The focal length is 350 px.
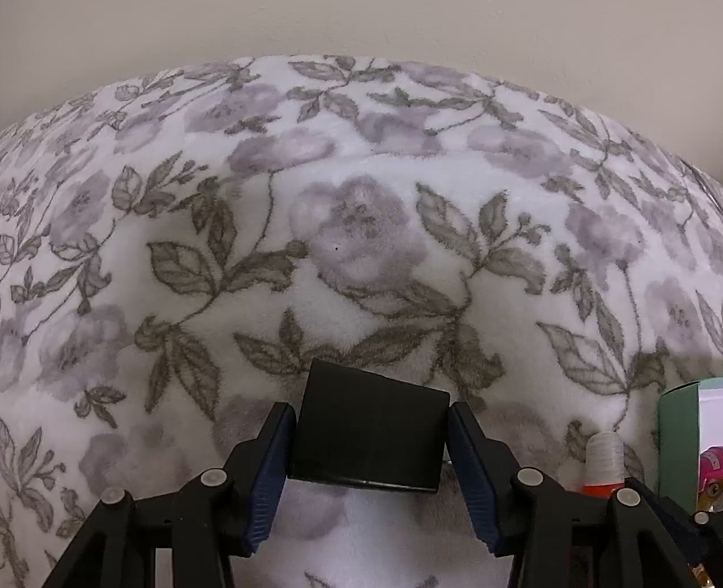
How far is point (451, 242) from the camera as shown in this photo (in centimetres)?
17.2

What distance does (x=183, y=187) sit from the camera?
0.626 ft

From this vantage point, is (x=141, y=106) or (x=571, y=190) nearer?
(x=571, y=190)

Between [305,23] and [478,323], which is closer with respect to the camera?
[478,323]

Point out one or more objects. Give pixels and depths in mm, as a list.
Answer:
- white fleece blanket [369,283]: 161 mm

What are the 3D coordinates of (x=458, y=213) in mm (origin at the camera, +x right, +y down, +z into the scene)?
(51, -44, 180)

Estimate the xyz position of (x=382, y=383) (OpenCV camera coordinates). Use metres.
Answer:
(0.007, 0.030, 0.114)

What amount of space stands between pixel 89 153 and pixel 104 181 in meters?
0.064

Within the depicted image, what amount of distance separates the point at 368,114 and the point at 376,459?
210 millimetres

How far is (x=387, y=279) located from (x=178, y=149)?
0.581ft

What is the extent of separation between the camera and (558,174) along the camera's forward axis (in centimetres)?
20.0

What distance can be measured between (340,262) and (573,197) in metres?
0.156

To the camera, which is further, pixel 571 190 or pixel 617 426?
pixel 571 190

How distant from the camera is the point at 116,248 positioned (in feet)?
0.564

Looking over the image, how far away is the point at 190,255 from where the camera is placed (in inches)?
6.62

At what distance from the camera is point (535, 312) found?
15.5 centimetres

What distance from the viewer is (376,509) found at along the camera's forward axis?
0.385 feet

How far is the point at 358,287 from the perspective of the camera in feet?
0.524
